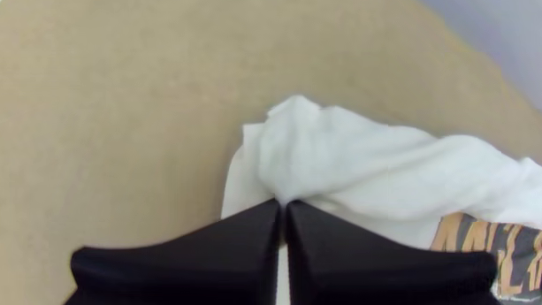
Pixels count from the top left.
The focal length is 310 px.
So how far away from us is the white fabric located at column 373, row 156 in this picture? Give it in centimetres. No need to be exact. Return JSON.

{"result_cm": 13}

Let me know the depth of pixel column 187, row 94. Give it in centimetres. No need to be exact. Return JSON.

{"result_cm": 18}

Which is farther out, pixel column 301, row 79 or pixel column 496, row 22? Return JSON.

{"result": "pixel column 496, row 22"}

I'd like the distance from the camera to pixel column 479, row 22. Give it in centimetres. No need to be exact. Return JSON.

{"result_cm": 30}

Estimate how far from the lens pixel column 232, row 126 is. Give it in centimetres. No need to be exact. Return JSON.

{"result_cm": 18}

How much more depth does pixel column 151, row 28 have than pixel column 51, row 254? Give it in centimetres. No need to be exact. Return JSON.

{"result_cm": 4}

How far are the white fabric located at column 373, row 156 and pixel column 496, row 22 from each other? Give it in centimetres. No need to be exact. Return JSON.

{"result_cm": 34}

